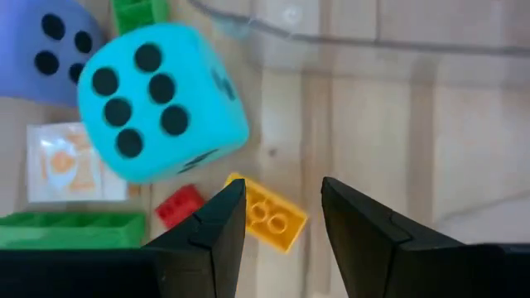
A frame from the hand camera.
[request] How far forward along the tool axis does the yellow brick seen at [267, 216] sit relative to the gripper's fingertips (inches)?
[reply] 2.7 in.
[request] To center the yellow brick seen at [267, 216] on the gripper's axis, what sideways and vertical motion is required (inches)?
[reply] Left 0.3 in, down 2.3 in.
